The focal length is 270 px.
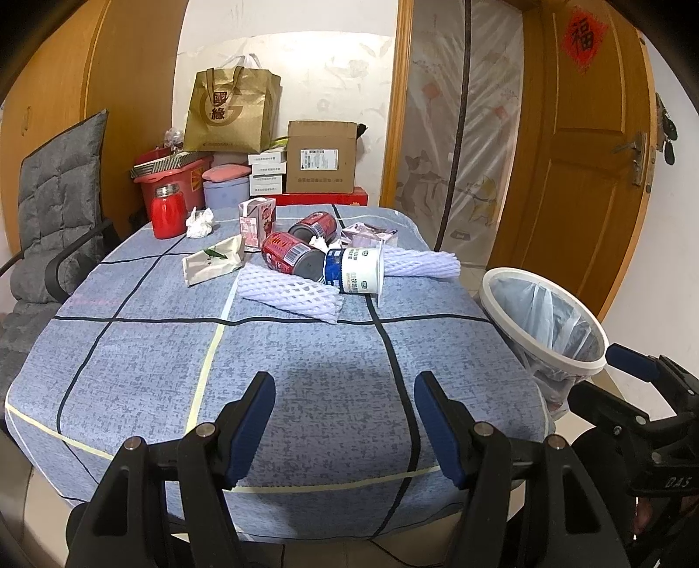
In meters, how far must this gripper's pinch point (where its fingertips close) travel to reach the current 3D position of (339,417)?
0.065

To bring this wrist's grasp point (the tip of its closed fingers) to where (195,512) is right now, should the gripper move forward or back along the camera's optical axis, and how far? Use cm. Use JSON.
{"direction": "back", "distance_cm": 9.0}

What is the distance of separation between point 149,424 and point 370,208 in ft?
1.997

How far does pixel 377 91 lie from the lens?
2.706ft

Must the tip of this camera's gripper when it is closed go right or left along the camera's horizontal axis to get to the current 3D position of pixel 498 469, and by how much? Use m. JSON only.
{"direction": "right", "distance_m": 0.041}

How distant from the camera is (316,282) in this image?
265 millimetres

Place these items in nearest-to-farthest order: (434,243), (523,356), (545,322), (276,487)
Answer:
1. (276,487)
2. (523,356)
3. (545,322)
4. (434,243)

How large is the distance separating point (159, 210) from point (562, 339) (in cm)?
80.3

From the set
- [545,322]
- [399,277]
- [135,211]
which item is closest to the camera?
[399,277]

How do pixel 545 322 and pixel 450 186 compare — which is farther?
pixel 450 186

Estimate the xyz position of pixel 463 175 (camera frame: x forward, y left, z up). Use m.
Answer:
(1.295, -0.664, 0.735)

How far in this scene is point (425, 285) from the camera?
0.336 meters

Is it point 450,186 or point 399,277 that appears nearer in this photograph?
point 399,277

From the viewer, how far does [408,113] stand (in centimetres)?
109.0

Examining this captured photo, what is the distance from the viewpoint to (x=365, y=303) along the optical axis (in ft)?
0.976

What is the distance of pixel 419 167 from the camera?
1.269 meters

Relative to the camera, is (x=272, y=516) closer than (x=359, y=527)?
Yes

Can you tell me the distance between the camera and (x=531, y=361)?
256mm

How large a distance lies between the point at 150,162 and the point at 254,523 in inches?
39.18

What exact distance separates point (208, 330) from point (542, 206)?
4.600 ft

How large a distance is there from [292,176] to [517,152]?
1313 millimetres

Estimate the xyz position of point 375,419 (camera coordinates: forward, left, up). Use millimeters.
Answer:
(178, -20, -81)

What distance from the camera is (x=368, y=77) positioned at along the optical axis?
0.787 meters

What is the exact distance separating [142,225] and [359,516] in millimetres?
1095

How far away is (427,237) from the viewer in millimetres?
1529

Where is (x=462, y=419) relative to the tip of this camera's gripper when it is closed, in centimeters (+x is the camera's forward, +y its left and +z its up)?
(-5.0, -4.0, -0.5)

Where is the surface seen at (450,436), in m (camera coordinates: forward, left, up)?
(0.074, -0.033, -0.042)
